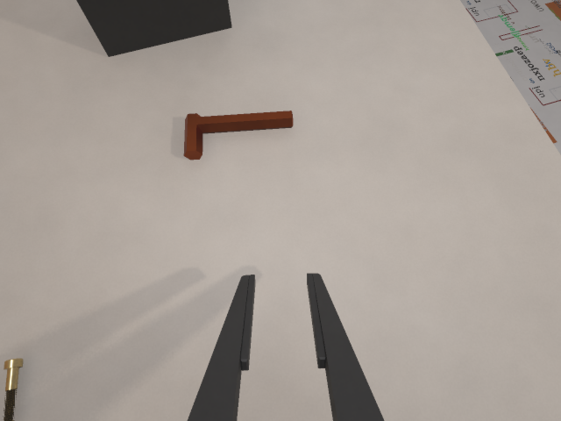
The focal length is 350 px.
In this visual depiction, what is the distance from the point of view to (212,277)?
15.9cm

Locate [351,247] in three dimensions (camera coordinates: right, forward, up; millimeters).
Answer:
(33, 164, -18)

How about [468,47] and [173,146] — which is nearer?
[173,146]

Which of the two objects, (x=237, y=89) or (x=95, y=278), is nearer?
(x=95, y=278)

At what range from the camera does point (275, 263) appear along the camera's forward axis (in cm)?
16.2

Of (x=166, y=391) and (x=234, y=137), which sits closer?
(x=166, y=391)

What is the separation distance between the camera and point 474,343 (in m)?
0.147

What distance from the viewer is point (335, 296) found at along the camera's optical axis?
0.509 feet

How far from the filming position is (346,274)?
0.522ft

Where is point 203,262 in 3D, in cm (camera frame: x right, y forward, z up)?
(-3.6, 16.2, -2.4)

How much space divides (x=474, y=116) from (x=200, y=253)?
0.547 feet

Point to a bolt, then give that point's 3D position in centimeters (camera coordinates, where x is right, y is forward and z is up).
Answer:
(11, 386), at (-10.6, 13.7, -6.9)

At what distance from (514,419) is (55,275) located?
20.3 cm

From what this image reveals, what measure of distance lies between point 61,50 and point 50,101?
0.040m

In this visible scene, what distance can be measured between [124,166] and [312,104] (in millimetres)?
108

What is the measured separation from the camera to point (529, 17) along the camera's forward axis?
1149 mm

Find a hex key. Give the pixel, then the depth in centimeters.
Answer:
(229,125), 18.5 centimeters

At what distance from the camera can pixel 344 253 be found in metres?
0.163

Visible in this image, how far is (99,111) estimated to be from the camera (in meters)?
0.197
